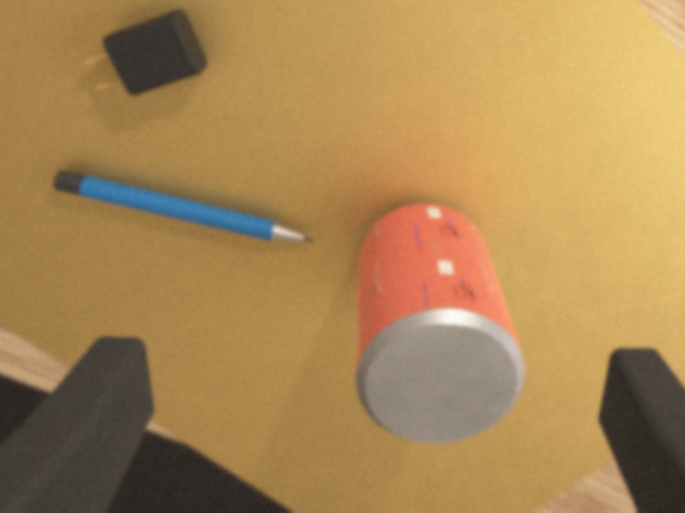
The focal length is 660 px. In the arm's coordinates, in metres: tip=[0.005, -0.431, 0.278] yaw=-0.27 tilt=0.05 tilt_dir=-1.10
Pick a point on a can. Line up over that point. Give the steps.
Can: at (432, 328)
Where the gripper would land: (370, 71)
Offset right in the picture ≈ 0.026 m
Offset up in the picture ≈ -0.079 m
Picture right, in the arm's axes = (cos(yaw), sin(yaw)) = (cos(-0.27), sin(-0.27)) = (0.964, -0.267)
Picture up, in the arm's axes = (-sin(yaw), cos(yaw)) = (0.267, 0.964)
Move = offset right × picture right + offset up × picture up = 0.026 × (0.964, -0.267) + (-0.079) × (0.267, 0.964) = (0.004, -0.083) m
Target = tip + move = (0.005, -0.431) + (0.004, -0.083) = (0.009, -0.514) m
Distance to move = √(0.004² + (-0.083)²) = 0.083 m
Lined up before the move (within 0.02 m)? 0.083 ≥ 0.02, so no
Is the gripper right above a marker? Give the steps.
Marker: at (174, 207)
Where the gripper would land: (370, 71)
Offset right in the picture ≈ -0.104 m
Offset up in the picture ≈ -0.073 m
Picture right, in the arm's axes = (cos(yaw), sin(yaw)) = (cos(-0.27), sin(-0.27)) = (0.964, -0.267)
Picture up, in the arm's axes = (-sin(yaw), cos(yaw)) = (0.267, 0.964)
Move = offset right × picture right + offset up × picture up = -0.104 × (0.964, -0.267) + (-0.073) × (0.267, 0.964) = (-0.120, -0.043) m
Target = tip + move = (0.005, -0.431) + (-0.120, -0.043) = (-0.115, -0.474) m
Distance to move = √((-0.120)² + (-0.043)²) = 0.127 m
Lined up (within 0.02 m)? 0.127 ≥ 0.02, so no
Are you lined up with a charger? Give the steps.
Charger: at (153, 53)
Where the gripper would land: (370, 71)
Offset right in the picture ≈ -0.102 m
Offset up in the picture ≈ 0.012 m
Picture right, in the arm's axes = (cos(yaw), sin(yaw)) = (cos(-0.27), sin(-0.27)) = (0.964, -0.267)
Picture up, in the arm's axes = (-sin(yaw), cos(yaw)) = (0.267, 0.964)
Move = offset right × picture right + offset up × picture up = -0.102 × (0.964, -0.267) + 0.012 × (0.267, 0.964) = (-0.095, 0.039) m
Target = tip + move = (0.005, -0.431) + (-0.095, 0.039) = (-0.090, -0.392) m
Distance to move = √((-0.095)² + 0.039²) = 0.103 m
Lined up (within 0.02 m)? 0.103 ≥ 0.02, so no
